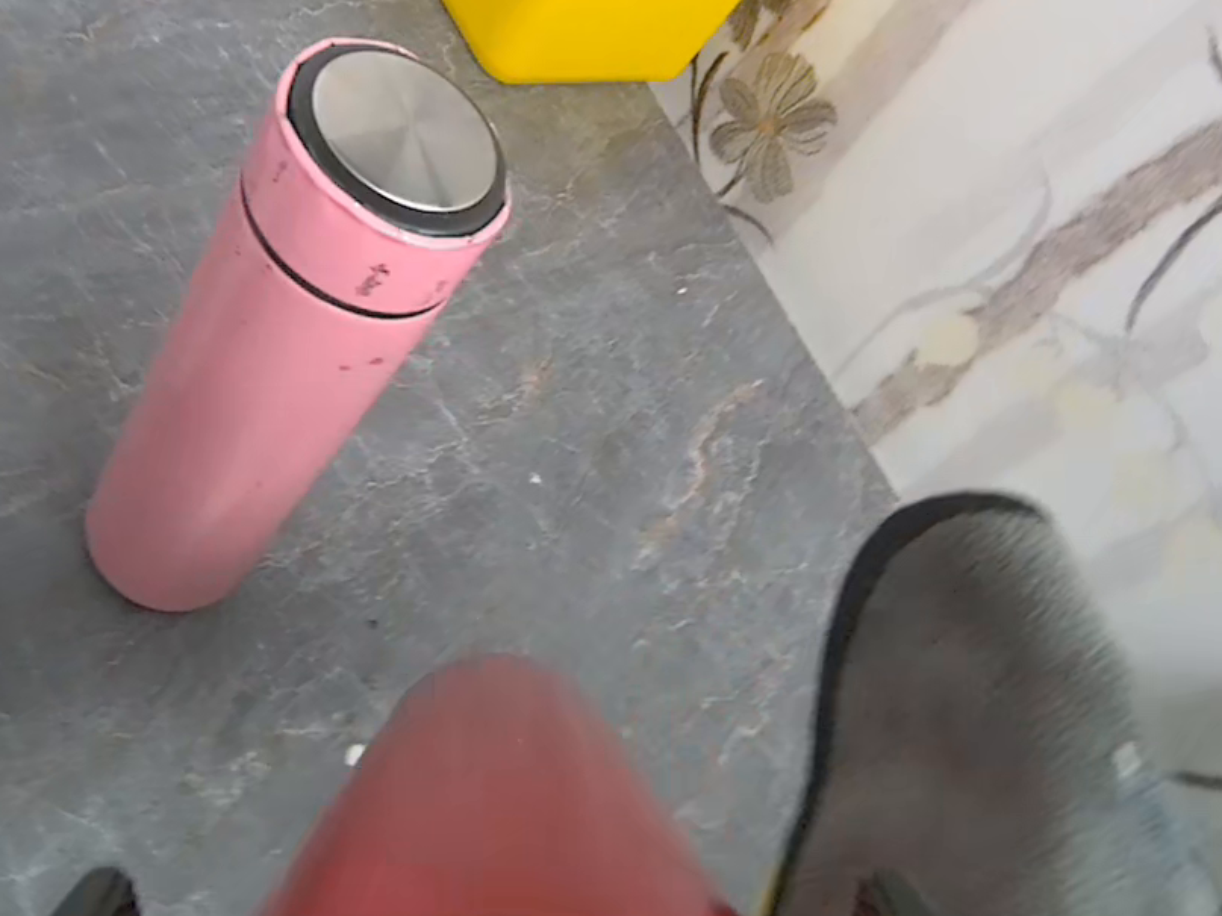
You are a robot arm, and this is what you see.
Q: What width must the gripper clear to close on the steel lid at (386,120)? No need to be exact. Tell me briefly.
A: The steel lid at (386,120) is approximately 6 centimetres in width.
